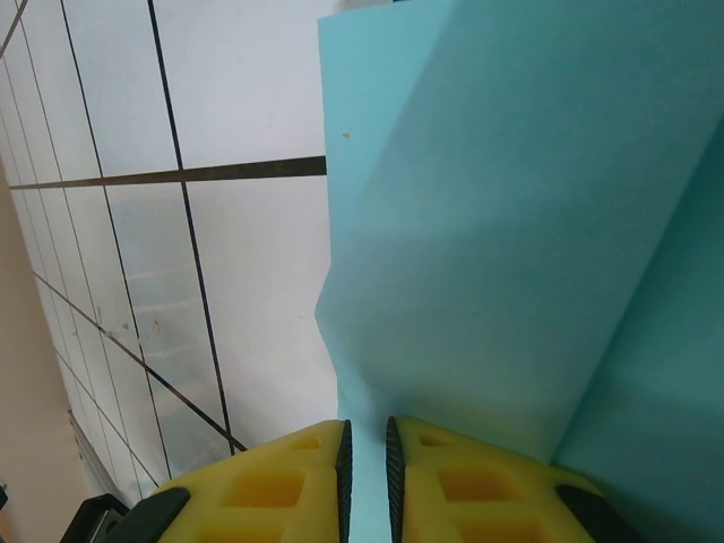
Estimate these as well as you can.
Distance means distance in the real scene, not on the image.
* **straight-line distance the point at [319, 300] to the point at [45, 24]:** 9.3 inches
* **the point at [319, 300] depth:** 4.2 inches
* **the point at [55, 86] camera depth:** 9.6 inches
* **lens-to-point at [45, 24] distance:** 9.0 inches
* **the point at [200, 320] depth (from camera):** 6.6 inches
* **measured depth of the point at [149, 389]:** 9.9 inches
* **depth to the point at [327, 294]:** 4.1 inches
